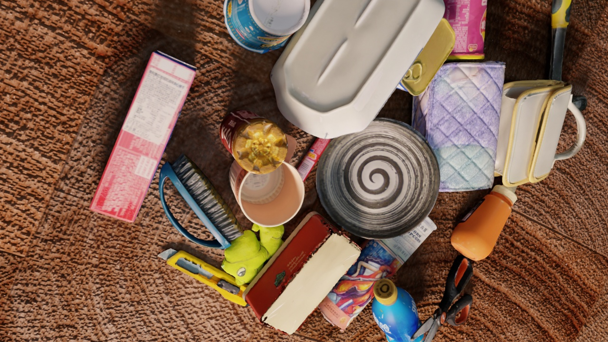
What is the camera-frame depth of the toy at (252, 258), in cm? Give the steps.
Opposite edges: (283, 225), (235, 282)
Actual size across the view ≈ 10.7 cm
Apparent size = √((283 − 235)² + (282 − 225)²) = 75 px
Focal length ≈ 440 px
Depth = focal length × actual size / apparent size = 440 × 10.7 / 75 = 62.8 cm
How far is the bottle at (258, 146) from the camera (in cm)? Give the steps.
Opposite edges: (221, 141), (287, 141)
Actual size across the view ≈ 7.9 cm
Apparent size = 287 − 221 = 66 px
Depth = focal length × actual size / apparent size = 440 × 7.9 / 66 = 52.7 cm
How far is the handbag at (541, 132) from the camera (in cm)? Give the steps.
Opposite edges: (538, 79), (538, 181)
Actual size across the view ≈ 16.4 cm
Apparent size = 181 − 79 = 102 px
Depth = focal length × actual size / apparent size = 440 × 16.4 / 102 = 70.7 cm
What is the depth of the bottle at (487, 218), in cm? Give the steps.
Opposite edges: (502, 185), (466, 257)
Actual size across the view ≈ 13.5 cm
Apparent size = √((502 − 466)² + (257 − 185)²) = 80 px
Depth = focal length × actual size / apparent size = 440 × 13.5 / 80 = 74.2 cm
